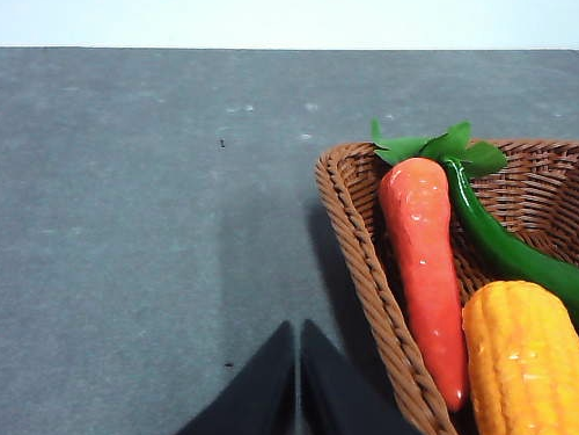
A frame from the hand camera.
> At which pixel can you see the long green pepper, and how far away, in cm?
[567, 290], 27.0 cm
> Which is farther out, the spot at [78, 299] or the spot at [83, 407]? Use a full sentence.
Given the spot at [78, 299] and the spot at [83, 407], the farther one from the lens is the spot at [78, 299].
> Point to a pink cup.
This image doesn't seem to have a pink cup in it.
> I'm trying to tell which is farther from the camera, the spot at [152, 236] or the spot at [426, 240]. Use a full sentence.
Checking the spot at [152, 236] against the spot at [426, 240], the farther from the camera turns out to be the spot at [152, 236].
